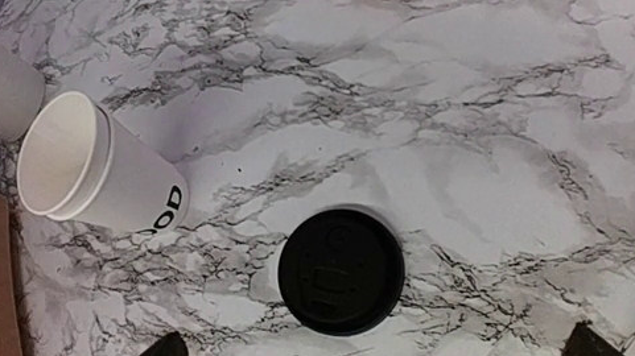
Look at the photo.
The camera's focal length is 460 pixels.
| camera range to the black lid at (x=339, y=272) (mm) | 291 |
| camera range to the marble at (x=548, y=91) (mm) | 324 |
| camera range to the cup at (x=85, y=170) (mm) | 237 |
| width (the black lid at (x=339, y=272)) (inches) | 3.4 |
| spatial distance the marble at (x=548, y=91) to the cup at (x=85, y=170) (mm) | 322 |
